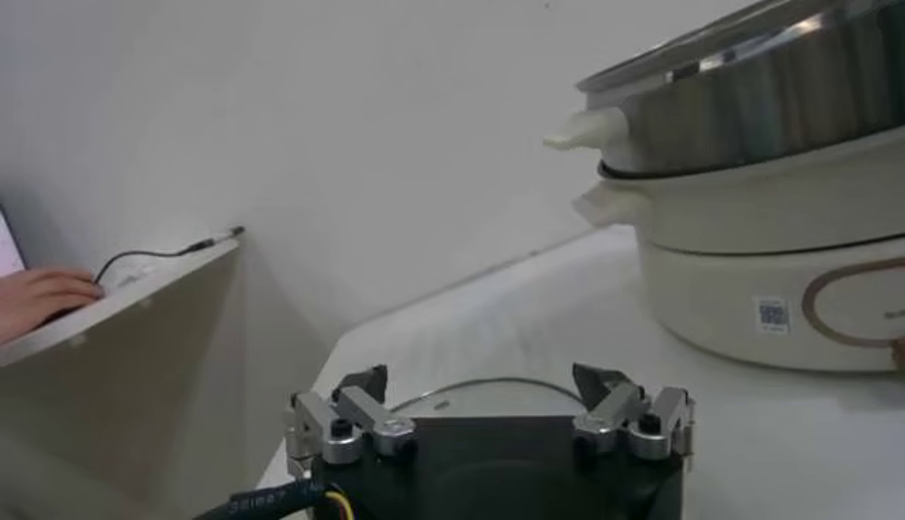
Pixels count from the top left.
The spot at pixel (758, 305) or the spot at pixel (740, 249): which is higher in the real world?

spot at pixel (740, 249)

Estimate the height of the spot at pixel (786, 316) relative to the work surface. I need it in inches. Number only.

2.1

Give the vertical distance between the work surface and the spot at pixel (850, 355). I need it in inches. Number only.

1.1

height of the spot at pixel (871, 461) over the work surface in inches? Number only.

0.0

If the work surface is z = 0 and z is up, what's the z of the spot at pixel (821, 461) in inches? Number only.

0.0

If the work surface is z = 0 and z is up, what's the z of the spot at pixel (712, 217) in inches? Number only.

4.7

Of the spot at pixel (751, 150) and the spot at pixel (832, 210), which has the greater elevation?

spot at pixel (751, 150)

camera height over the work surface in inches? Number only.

8.9

